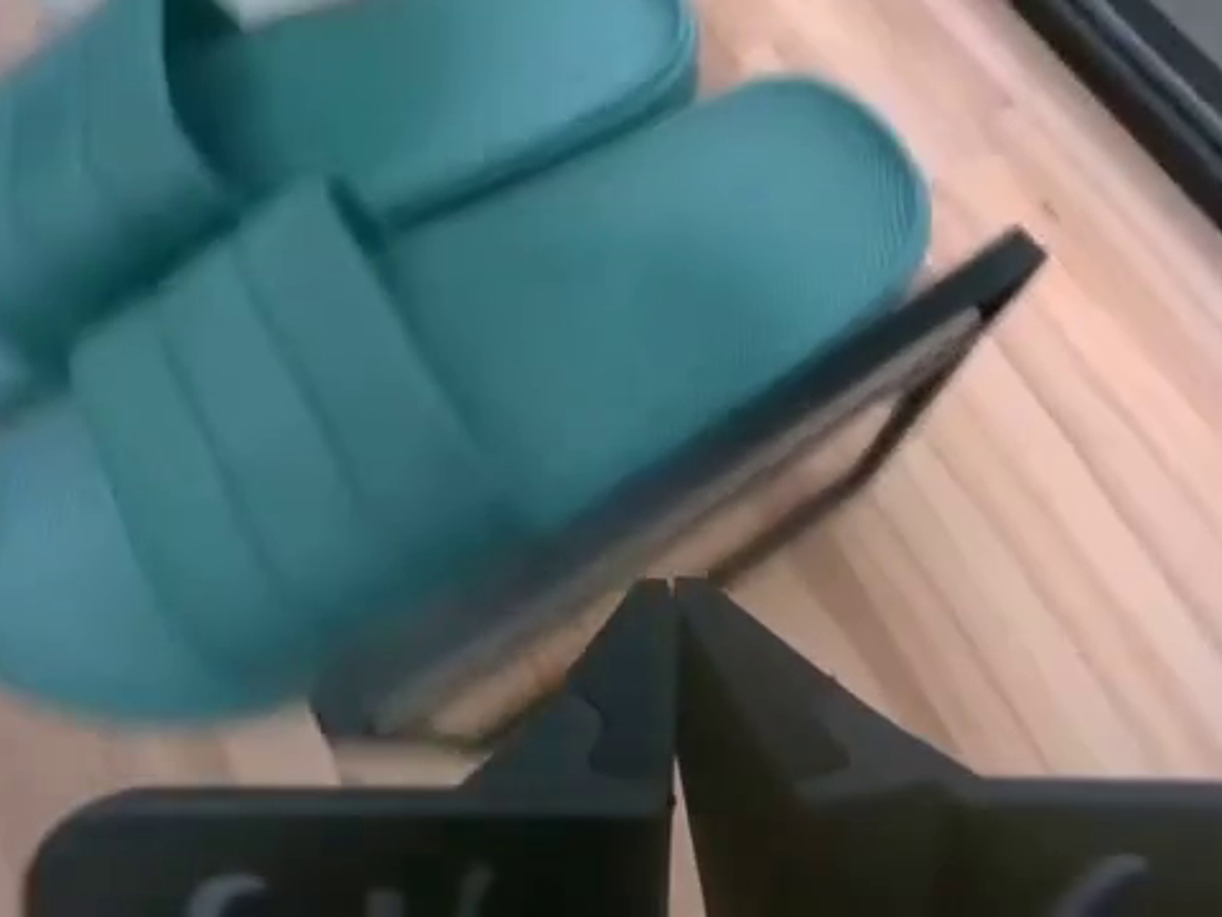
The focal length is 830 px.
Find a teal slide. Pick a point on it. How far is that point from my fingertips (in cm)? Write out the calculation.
Where the fingertips would meet: pixel (680, 605), depth: about 10.9 cm
Teal slide: pixel (378, 393), depth: about 16.3 cm
Forward = object depth - fingertip depth = 16.3 - 10.9 = 5.4 cm
Right of the fingertips: about -5.4 cm
Down from the fingertips: about -3.3 cm
Distance = sqrt(forward^2 + right^2 + down^2) = sqrt(5.4^2 + (-5.4)^2 + (-3.3)^2) = 8.3 cm
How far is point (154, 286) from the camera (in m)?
0.20
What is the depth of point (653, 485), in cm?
18.7
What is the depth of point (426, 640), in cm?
17.5
